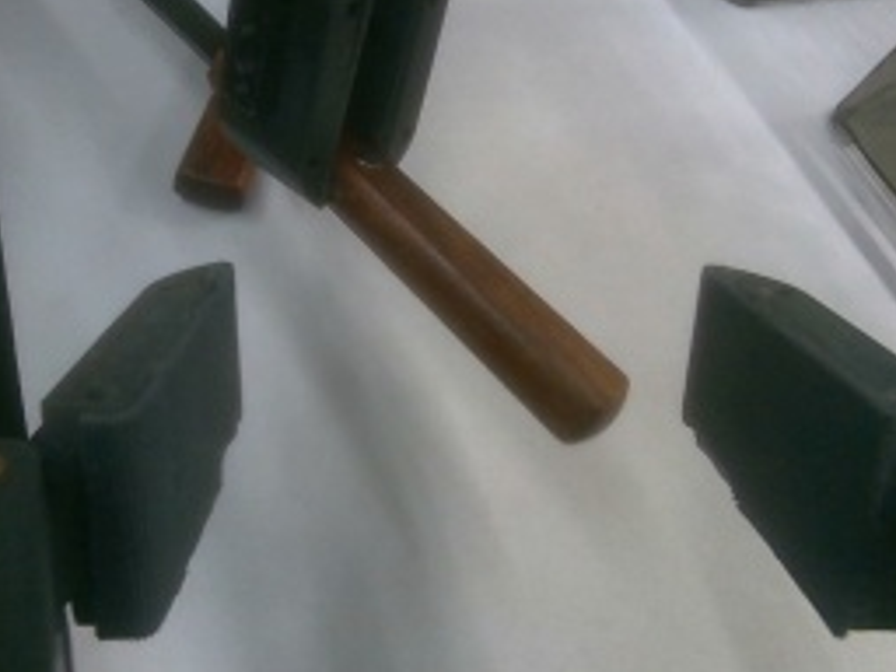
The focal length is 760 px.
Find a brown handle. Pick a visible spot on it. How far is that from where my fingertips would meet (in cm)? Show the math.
Where the fingertips would meet: at (454, 307), depth ≈ 11.2 cm
Brown handle: at (516, 334), depth ≈ 12.1 cm
Ahead = object depth - fingertip depth = 12.1 - 11.2 = 0.9 cm
Right of the fingertips ≈ 1.0 cm
Down from the fingertips ≈ 0.5 cm
Distance = √(ahead² + right² + down²) = √(0.9² + 1.0² + 0.5²) = 1.4 cm
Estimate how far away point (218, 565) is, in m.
0.14
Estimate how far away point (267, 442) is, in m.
0.15
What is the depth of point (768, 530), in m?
0.08
